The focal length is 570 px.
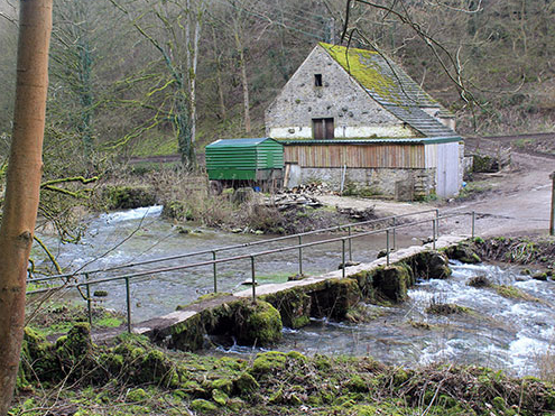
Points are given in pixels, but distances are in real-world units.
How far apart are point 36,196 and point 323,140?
24.2 meters

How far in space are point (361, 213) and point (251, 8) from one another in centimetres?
1944

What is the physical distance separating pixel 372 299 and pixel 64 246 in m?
10.4

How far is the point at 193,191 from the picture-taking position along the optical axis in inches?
957

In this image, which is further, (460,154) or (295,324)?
(460,154)

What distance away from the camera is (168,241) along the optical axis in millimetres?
19096

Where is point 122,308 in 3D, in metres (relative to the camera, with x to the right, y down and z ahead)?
(-3.01, 1.97, 11.12)

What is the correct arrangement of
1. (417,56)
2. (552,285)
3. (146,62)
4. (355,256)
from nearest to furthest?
(552,285) < (355,256) < (146,62) < (417,56)

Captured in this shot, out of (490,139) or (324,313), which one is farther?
(490,139)

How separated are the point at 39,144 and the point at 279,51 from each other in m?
44.4

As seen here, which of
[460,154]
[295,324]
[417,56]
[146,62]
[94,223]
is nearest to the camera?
[295,324]

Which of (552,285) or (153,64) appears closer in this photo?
(552,285)

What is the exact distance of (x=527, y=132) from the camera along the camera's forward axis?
34.5m

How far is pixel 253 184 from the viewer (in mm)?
26576

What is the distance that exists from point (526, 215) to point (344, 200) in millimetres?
7609

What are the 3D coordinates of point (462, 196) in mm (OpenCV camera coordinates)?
(7909, -478, 24250)

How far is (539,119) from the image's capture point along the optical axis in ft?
117

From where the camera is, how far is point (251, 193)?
78.5 feet

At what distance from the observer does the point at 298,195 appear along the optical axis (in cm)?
2409

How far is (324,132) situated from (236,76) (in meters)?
21.1

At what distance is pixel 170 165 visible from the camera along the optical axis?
102 ft

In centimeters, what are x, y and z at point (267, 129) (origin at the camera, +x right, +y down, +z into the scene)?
(-51, -399, 2912)

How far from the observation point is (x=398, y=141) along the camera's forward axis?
23922 mm
